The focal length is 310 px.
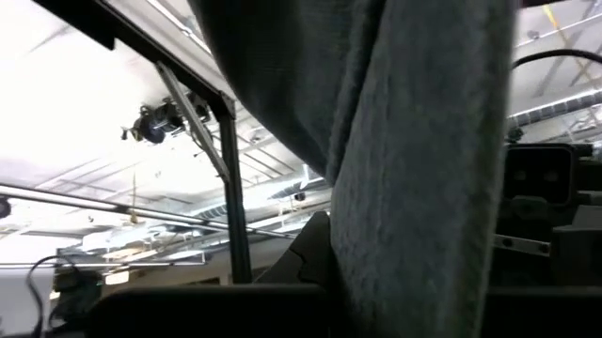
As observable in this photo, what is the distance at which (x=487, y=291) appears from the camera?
3.5cm

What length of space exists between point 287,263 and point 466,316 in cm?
3.8

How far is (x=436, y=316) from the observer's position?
0.040 metres

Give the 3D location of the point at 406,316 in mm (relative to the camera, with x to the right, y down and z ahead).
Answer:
(17, 24, 50)

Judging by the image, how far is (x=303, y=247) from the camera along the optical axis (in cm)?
7.4

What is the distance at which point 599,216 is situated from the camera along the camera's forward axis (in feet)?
0.586

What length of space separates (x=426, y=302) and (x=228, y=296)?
0.027 m

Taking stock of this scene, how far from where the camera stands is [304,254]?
70 millimetres

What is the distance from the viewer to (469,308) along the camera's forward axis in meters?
0.035

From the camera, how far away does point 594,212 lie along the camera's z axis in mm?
183

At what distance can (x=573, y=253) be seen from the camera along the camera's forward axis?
17.3 centimetres

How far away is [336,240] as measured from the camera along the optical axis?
7.8cm

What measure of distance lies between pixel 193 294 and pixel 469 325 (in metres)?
0.032

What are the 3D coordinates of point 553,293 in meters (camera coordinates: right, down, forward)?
(0.028, 0.014, 0.034)

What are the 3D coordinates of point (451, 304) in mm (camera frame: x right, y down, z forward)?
(18, 16, 37)
